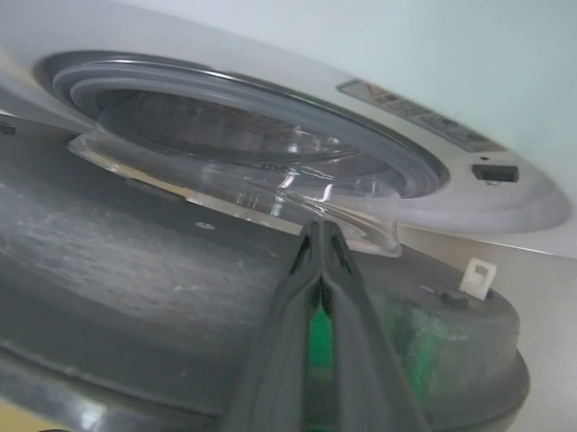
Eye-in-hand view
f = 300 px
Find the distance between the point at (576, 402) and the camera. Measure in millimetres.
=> About 418 mm
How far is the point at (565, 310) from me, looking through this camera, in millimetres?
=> About 446 mm
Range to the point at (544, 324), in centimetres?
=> About 46.2 cm
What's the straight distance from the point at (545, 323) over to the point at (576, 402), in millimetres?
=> About 128 mm
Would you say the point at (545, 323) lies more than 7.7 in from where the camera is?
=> Yes
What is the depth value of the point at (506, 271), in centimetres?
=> About 51.0 cm
